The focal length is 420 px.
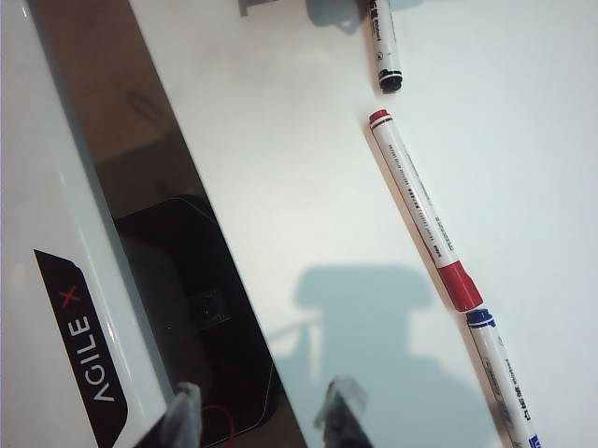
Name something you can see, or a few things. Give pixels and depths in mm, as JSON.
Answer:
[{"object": "black label", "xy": [75, 355], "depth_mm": 288}, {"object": "black marker", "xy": [385, 47], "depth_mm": 302}]

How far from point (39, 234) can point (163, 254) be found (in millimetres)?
615

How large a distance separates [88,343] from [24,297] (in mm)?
57

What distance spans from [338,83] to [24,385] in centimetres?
30.1

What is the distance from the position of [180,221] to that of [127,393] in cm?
71.3

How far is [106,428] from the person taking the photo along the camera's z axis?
281mm

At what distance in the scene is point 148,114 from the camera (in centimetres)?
117.9

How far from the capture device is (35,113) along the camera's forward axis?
0.315 meters

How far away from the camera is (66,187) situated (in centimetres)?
30.8

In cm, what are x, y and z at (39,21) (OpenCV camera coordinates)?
(-21.3, -16.1, 34.1)

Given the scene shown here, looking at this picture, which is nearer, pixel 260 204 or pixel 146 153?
pixel 260 204

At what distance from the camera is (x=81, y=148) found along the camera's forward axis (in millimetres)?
329

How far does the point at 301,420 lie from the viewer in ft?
0.926

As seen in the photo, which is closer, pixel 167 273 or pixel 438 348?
pixel 438 348

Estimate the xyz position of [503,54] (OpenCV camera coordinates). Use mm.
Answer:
(143, -121, 307)

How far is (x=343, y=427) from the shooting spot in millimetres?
83

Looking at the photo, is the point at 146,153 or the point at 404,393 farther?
the point at 146,153

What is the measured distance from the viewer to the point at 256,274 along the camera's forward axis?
294 millimetres
